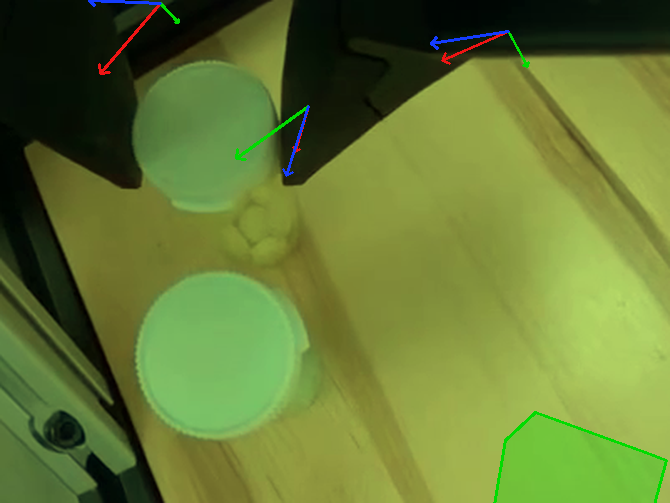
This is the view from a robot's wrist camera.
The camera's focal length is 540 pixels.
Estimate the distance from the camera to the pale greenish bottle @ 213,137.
~9 cm
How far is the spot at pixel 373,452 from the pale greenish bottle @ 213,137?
~9 cm
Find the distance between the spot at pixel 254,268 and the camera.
~15 cm
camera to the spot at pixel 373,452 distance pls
~13 cm
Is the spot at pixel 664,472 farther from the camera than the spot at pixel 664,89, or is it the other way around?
The spot at pixel 664,89
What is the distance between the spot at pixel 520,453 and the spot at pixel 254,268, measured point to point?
~8 cm
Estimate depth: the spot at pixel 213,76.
~9 cm
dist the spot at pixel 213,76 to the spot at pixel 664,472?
~13 cm
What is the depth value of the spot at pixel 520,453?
~13 cm
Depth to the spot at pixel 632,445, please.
~13 cm
